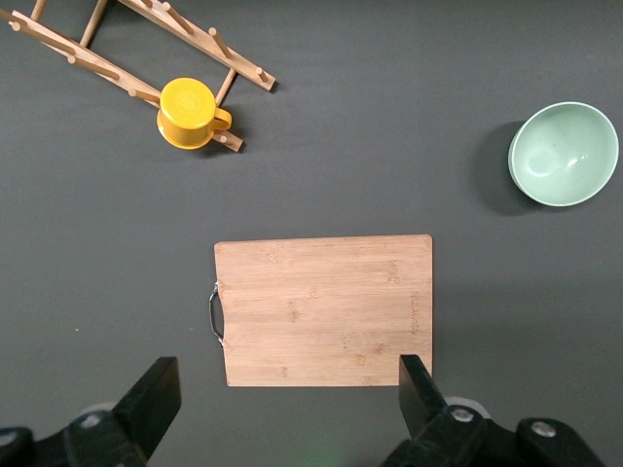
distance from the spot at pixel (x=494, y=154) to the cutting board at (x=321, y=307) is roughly thirty-four centimetres
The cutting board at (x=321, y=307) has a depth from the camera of fifty-nine centimetres.
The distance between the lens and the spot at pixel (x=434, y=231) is fifty-seven centimetres.
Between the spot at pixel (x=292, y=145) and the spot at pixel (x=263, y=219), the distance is twelve centimetres.
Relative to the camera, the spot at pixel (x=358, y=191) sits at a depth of fifty-seven centimetres.
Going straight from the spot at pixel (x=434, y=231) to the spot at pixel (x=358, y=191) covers thirteen centimetres.
